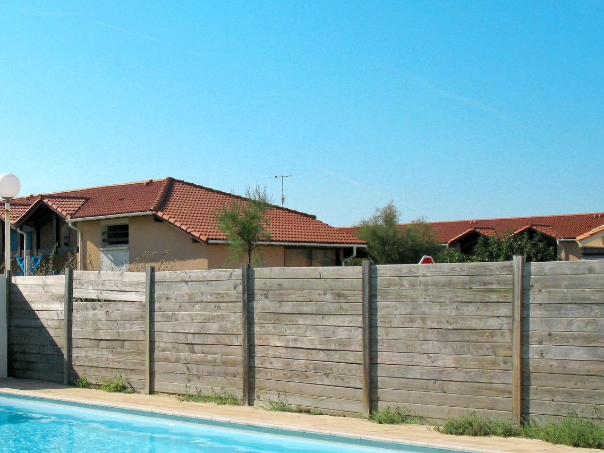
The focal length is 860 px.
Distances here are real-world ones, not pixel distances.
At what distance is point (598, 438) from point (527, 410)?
991 millimetres

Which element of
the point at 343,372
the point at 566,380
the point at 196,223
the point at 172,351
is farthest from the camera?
the point at 196,223

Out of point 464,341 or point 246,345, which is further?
point 246,345

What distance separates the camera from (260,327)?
1254 centimetres

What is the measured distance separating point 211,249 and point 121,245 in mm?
3919

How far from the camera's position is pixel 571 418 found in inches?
378

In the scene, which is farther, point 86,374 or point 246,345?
point 86,374

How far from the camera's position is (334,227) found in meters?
36.2

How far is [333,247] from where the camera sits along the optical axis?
3470 cm

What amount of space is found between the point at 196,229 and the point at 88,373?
15535 mm

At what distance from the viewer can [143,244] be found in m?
31.7

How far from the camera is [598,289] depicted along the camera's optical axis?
9584 mm

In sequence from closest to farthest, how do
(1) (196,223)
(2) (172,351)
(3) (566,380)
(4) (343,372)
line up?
(3) (566,380), (4) (343,372), (2) (172,351), (1) (196,223)

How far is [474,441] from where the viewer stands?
9.61 m

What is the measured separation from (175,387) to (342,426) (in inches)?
155

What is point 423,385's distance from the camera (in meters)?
10.8

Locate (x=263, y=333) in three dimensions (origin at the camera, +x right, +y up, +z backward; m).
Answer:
(-0.56, -1.57, -12.49)

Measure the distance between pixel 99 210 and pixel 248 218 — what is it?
611 cm

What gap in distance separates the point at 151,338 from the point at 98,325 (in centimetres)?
147

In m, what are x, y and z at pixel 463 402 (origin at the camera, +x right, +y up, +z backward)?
(1.94, -2.13, -10.46)

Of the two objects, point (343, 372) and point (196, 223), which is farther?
point (196, 223)

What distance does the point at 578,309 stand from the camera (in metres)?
9.71

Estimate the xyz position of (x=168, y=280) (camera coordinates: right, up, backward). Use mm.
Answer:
(-2179, -872, -13837)
